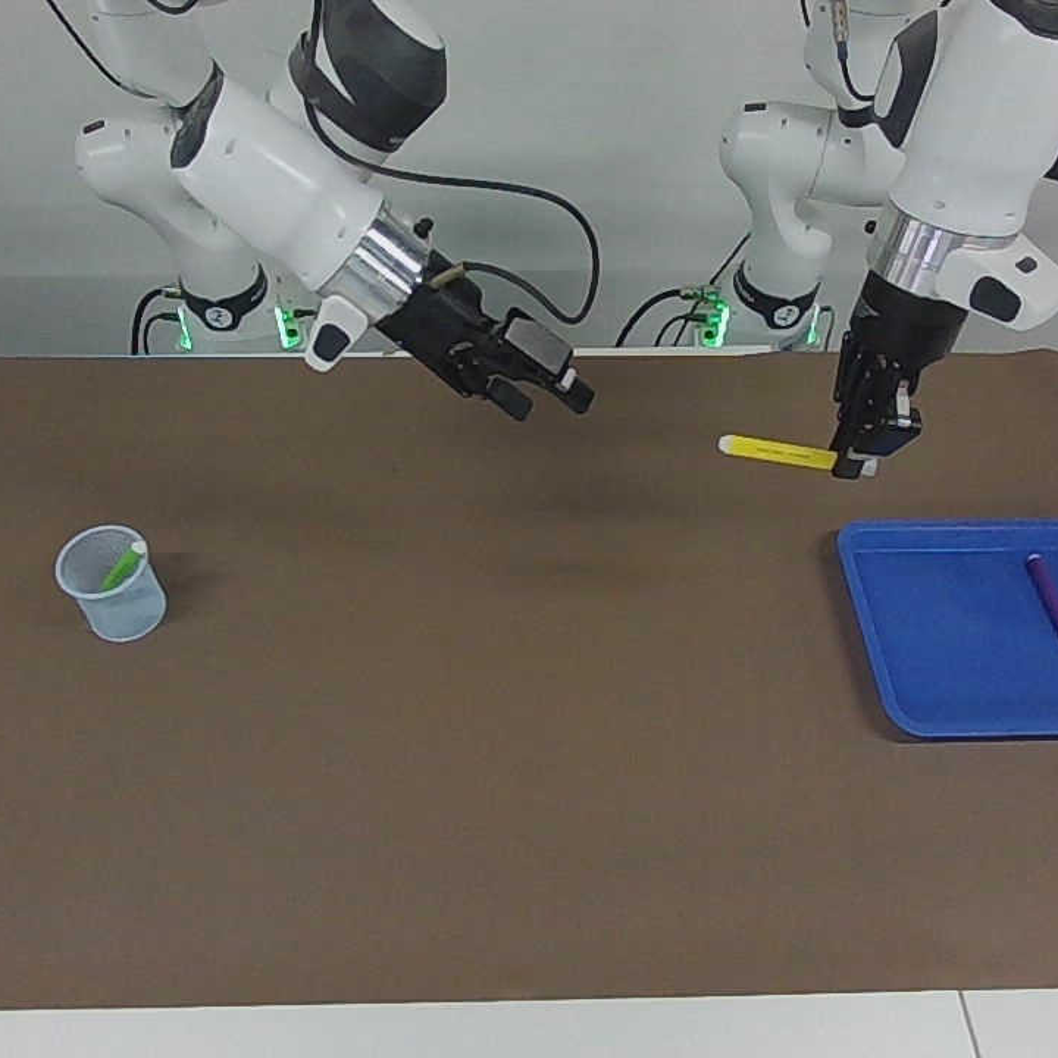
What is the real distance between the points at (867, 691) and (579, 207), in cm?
118.6
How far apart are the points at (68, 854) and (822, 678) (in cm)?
77.5
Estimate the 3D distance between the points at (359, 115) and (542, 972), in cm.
71.3
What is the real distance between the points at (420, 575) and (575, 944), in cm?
42.4
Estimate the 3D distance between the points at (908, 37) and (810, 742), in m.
0.639
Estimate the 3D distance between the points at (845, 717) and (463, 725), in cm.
39.8
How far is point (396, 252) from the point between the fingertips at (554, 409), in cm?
19.6
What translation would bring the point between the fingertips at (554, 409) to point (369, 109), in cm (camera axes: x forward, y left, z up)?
-13.0, 13.6, 19.3
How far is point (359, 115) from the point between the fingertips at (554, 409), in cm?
27.0
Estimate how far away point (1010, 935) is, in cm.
82.1
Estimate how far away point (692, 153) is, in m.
1.708
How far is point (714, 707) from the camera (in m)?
0.950
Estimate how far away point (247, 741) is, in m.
0.918
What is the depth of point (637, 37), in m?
1.526
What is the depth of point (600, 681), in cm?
96.5
